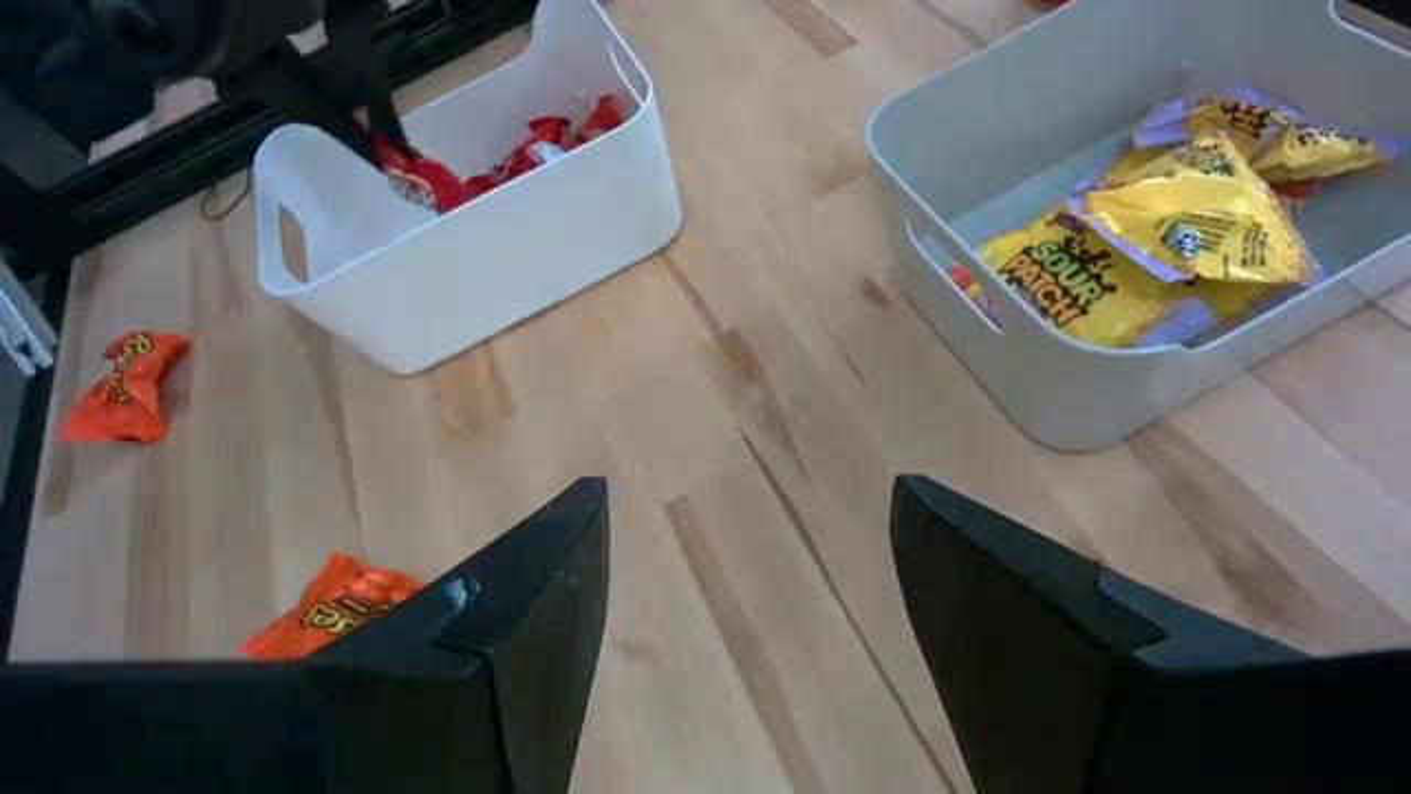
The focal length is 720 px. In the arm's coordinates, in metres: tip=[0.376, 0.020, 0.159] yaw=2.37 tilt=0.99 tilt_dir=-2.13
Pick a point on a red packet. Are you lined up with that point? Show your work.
Red packet: pixel (115, 415)
Where the gripper would land if lowered straight down: (881, 711)
Gap right in the picture ~ -0.387 m
Gap up in the picture ~ 0.160 m
Picture right, in the arm's axes = (cos(yaw), sin(yaw)) = (cos(2.37), sin(2.37)) = (-0.717, 0.697)
Picture up, in the arm's axes = (-sin(yaw), cos(yaw)) = (-0.697, -0.717)
Move = gap right * picture right + gap up * picture up = -0.387 * (-0.717, 0.697) + 0.160 * (-0.697, -0.717) = (0.166, -0.384) m
Target = tip + move = (0.376, 0.020) + (0.166, -0.384) = (0.542, -0.364) m
Distance to move = sqrt(0.166**2 + (-0.384)**2) = 0.418 m
Lined up (within 0.02 m)? 0.418 >= 0.02, so no
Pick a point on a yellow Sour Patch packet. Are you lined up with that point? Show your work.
Yellow Sour Patch packet: pixel (1187, 212)
Where the gripper would land if lowered straight down: (881, 711)
Gap right in the picture ~ 0.128 m
Gap up in the picture ~ 0.144 m
Picture right, in the arm's axes = (cos(yaw), sin(yaw)) = (cos(2.37), sin(2.37)) = (-0.717, 0.697)
Picture up, in the arm's axes = (-sin(yaw), cos(yaw)) = (-0.697, -0.717)
Move = gap right * picture right + gap up * picture up = 0.128 * (-0.717, 0.697) + 0.144 * (-0.697, -0.717) = (-0.192, -0.014) m
Target = tip + move = (0.376, 0.020) + (-0.192, -0.014) = (0.184, 0.006) m
Distance to move = sqrt((-0.192)**2 + (-0.014)**2) = 0.193 m
Lined up (within 0.02 m)? 0.193 >= 0.02, so no
